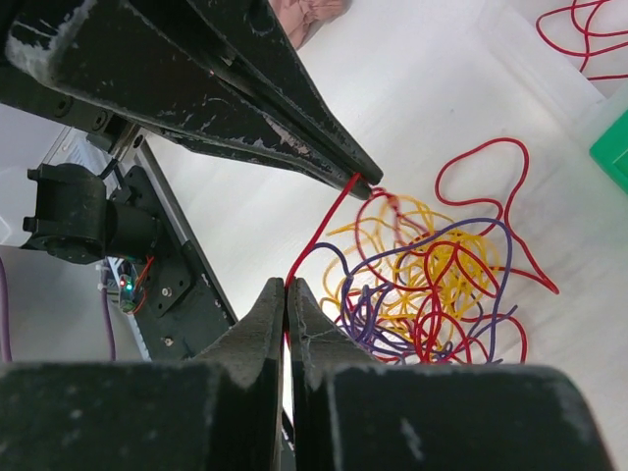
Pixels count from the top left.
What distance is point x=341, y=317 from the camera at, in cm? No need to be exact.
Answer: Point x=341, y=317 sits about 35 cm away.
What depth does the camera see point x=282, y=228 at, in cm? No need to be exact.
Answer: Roughly 41 cm from the viewpoint.
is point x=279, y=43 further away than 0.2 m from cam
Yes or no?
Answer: no
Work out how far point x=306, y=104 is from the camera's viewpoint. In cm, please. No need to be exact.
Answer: Depth: 13 cm.
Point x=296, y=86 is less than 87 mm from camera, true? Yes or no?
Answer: no
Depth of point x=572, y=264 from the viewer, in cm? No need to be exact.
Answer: About 28 cm from the camera.
